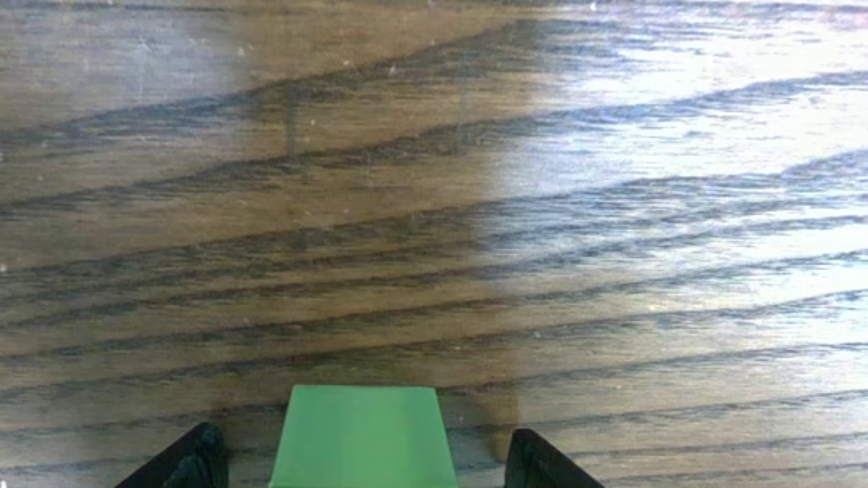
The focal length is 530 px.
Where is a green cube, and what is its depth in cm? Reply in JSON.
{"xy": [363, 487], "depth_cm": 7.1}
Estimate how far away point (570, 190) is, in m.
0.084
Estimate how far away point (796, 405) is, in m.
0.099
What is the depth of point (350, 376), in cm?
9.6
